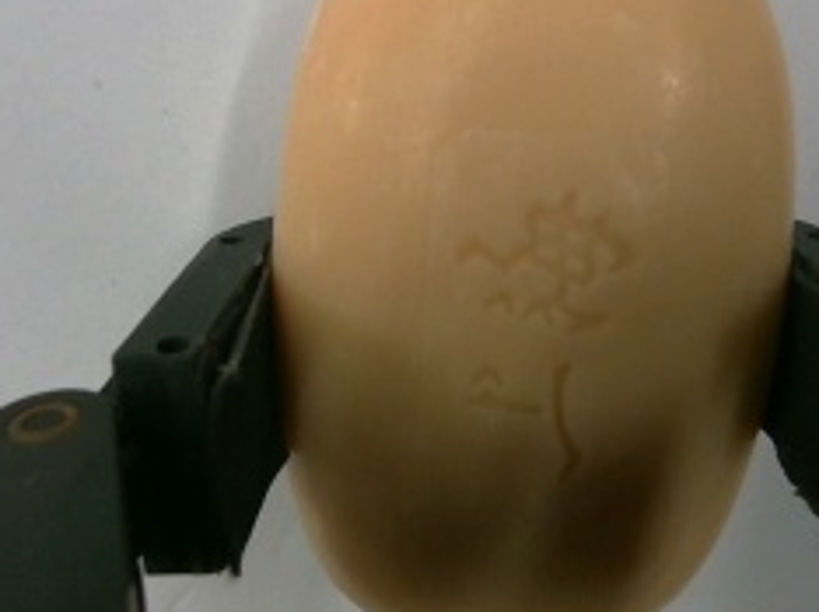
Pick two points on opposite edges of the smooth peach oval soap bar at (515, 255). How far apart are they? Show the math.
Actual size ~ 5.6 cm
Edges: (274, 255), (785, 255)
Size in the image = 785 - 274 = 511 px
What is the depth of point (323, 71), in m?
0.079
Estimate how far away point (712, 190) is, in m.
0.076
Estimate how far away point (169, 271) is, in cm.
11.3
